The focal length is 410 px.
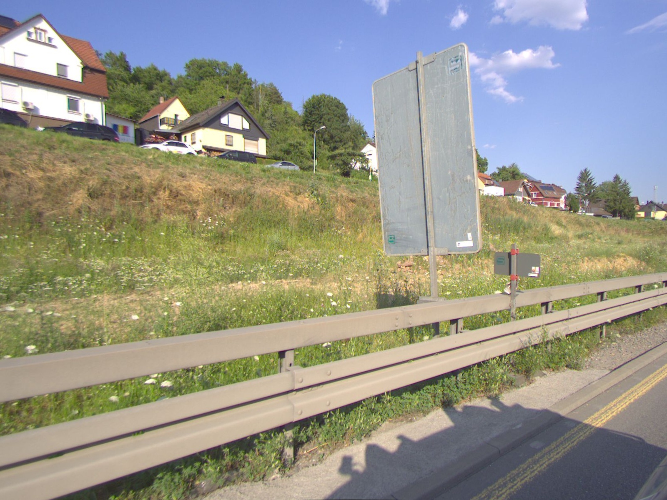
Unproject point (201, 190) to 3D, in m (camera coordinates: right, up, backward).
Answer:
(-7.05, 3.09, -22.57)

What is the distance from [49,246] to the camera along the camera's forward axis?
14.4 metres

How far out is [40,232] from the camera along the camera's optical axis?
14.7 m

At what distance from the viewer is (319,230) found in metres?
23.9

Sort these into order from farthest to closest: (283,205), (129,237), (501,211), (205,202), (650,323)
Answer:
(501,211), (283,205), (205,202), (129,237), (650,323)

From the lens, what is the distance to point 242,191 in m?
24.1

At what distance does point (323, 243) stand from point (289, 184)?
7001 mm

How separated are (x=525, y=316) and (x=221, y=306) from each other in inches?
248

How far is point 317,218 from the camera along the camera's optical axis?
2344 centimetres

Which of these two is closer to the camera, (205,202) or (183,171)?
(205,202)

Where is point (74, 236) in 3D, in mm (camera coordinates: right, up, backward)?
(-9256, 474, -15295)

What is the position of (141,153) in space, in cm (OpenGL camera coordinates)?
(-1135, 552, -2515)

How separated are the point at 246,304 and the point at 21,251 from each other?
10050mm

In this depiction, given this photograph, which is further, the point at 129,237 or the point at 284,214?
the point at 284,214

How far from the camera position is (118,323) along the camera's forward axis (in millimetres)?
7102

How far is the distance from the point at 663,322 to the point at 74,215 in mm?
17878

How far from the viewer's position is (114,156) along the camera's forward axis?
2220 centimetres

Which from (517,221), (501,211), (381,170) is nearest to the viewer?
(381,170)

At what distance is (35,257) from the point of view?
12366mm

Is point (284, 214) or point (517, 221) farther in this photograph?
point (517, 221)

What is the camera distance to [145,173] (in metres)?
21.7

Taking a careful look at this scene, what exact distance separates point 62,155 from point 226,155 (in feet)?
44.3

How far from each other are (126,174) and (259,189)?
8112 mm
